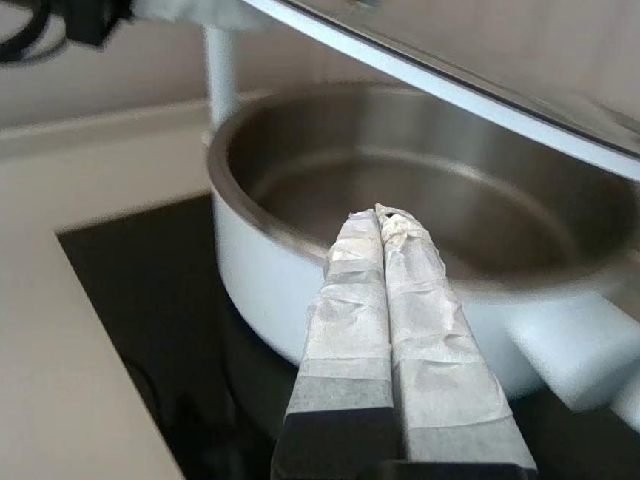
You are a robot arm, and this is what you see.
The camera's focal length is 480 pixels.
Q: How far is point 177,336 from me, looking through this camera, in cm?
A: 34.3 centimeters
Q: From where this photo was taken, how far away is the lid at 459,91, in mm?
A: 204 millimeters
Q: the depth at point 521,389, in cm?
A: 31.4 centimeters
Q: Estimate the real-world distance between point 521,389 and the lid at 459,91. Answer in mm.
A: 213 millimeters
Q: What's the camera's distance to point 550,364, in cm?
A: 24.4 centimeters
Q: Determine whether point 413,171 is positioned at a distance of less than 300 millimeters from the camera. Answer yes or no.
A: no
